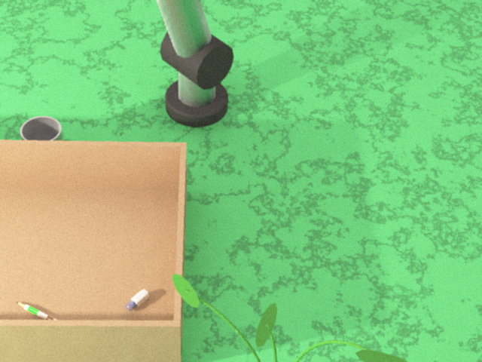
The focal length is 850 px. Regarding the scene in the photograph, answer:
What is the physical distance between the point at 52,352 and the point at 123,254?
25.1 centimetres

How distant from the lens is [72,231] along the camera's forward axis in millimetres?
1560

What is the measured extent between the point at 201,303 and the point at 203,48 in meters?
0.501

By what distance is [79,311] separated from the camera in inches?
56.71

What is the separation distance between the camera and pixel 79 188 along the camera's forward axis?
5.356ft

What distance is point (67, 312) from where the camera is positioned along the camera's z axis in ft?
4.716

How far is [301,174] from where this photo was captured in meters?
1.687

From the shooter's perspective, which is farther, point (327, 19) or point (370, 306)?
point (327, 19)

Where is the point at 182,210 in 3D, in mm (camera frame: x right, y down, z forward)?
(-99, 51, 1449)

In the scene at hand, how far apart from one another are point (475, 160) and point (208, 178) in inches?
21.50

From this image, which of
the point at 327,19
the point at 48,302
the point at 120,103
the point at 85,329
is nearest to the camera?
the point at 85,329

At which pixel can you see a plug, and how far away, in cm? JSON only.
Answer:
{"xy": [137, 300], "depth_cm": 144.2}

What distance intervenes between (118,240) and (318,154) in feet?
1.478

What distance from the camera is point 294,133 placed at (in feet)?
5.803

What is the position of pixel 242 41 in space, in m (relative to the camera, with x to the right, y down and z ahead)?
(0.003, -0.322, 1.974)

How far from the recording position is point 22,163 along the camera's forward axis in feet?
5.181

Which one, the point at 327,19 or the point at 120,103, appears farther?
the point at 327,19

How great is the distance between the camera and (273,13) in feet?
6.748
